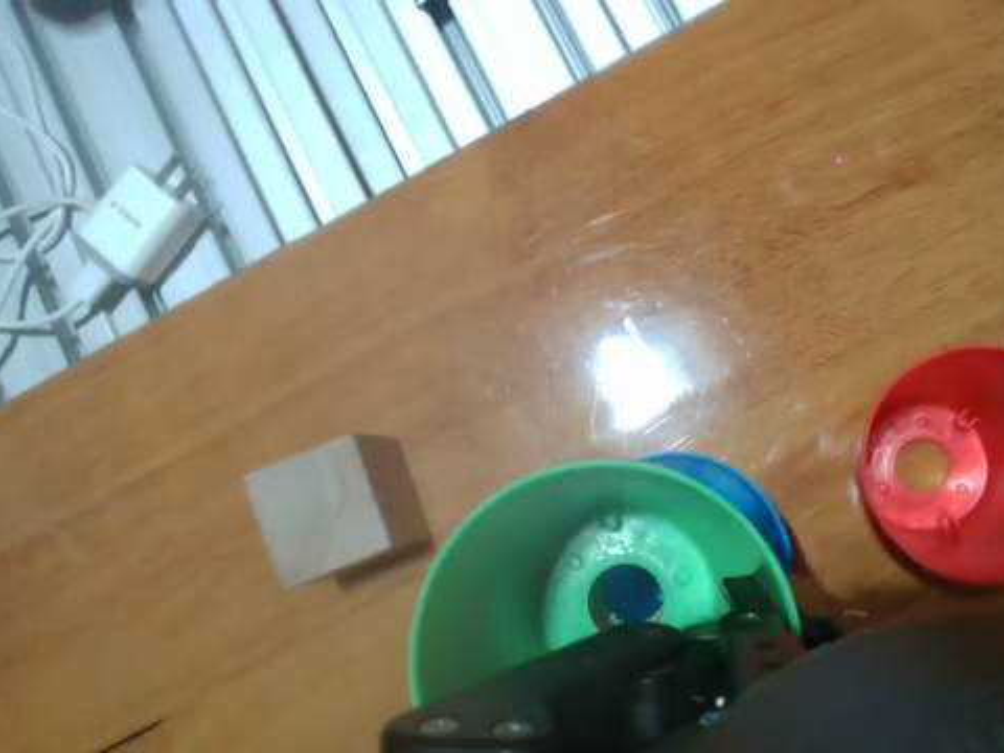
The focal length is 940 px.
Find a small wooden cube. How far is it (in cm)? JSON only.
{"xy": [337, 513], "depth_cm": 37.1}
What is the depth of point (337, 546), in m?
0.370
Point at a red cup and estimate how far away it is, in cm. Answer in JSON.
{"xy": [984, 400], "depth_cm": 36.6}
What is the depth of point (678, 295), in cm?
41.5
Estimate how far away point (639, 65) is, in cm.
42.7
